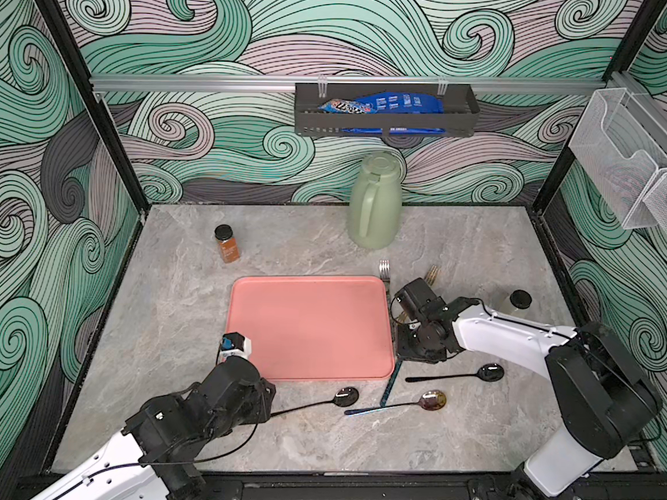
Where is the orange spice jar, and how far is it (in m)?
(229, 250), 1.063 m
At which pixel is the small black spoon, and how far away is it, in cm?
(489, 373), 87.3 cm
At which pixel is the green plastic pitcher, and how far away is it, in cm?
(376, 204), 97.7 cm
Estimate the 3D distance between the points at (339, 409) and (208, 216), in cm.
66.0
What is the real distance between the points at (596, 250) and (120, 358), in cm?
115.8
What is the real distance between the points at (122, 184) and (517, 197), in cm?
115.8
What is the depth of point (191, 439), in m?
0.532
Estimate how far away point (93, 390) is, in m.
0.885
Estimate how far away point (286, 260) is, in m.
1.111
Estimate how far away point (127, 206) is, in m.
1.203
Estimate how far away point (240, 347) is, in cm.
70.8
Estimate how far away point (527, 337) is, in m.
0.542
